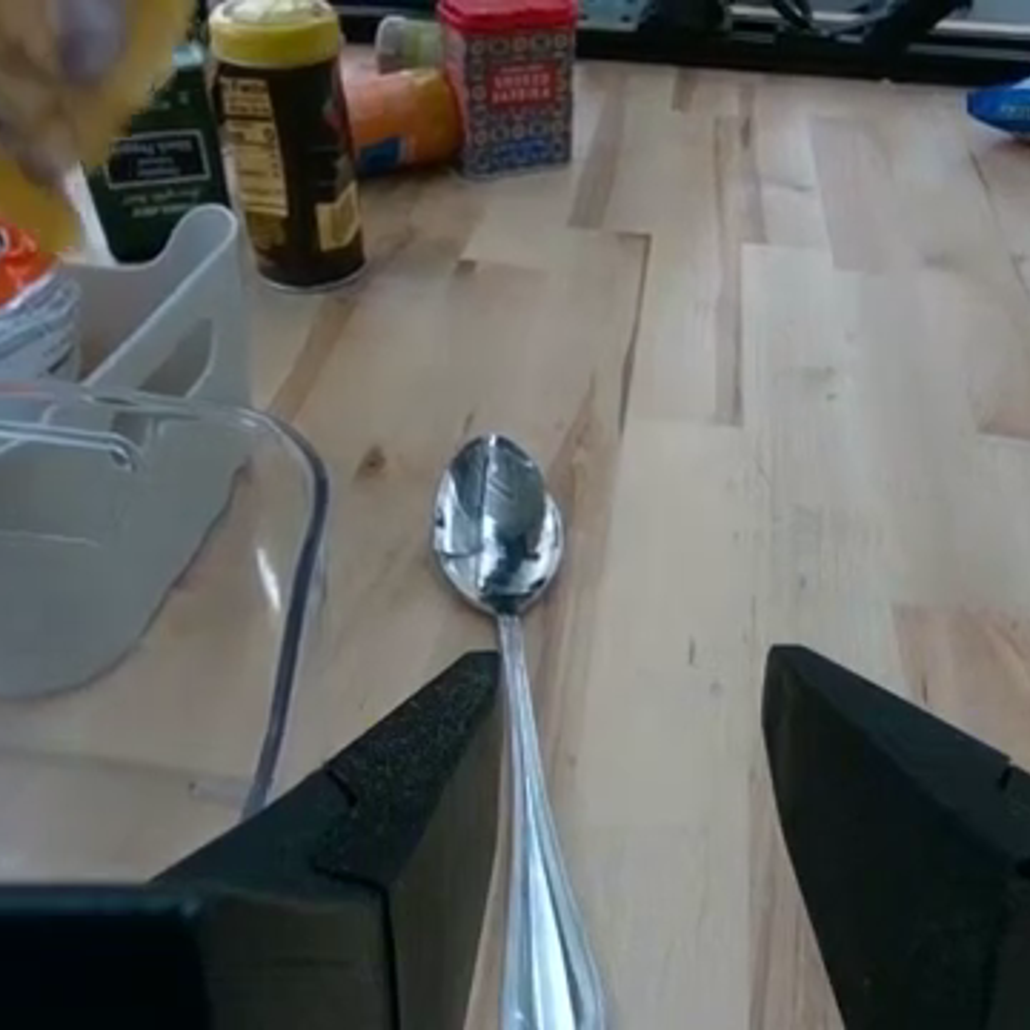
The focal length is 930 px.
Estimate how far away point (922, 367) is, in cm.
37.3
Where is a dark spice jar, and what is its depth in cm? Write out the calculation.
Pixel: (278, 101)
Opposite edges: (230, 149), (350, 136)
Apparent size = sqrt((350 - 230)**2 + (149 - 136)**2) = 121 px
True size ~ 4.8 cm
Depth = focal length * true size / apparent size = 930 * 4.8 / 121 = 36.9 cm
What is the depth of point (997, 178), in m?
0.52
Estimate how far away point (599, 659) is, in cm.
25.8
